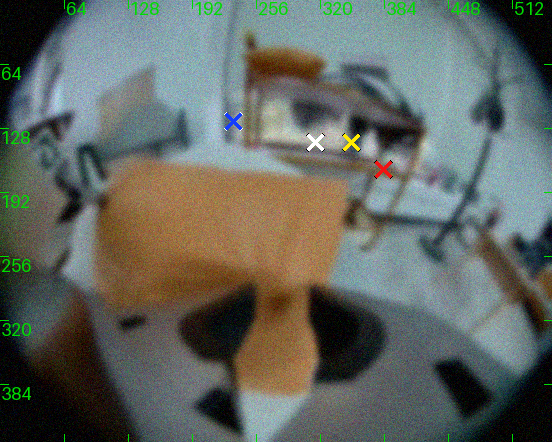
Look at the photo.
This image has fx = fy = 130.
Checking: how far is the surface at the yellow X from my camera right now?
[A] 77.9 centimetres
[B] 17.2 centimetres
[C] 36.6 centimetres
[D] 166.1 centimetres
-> A
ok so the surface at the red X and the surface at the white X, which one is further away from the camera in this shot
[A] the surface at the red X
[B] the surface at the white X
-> B
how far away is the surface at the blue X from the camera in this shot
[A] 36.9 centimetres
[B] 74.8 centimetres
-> B
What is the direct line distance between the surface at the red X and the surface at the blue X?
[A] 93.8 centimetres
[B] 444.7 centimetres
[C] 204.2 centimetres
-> A
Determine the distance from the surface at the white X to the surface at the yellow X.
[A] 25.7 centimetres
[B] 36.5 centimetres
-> A
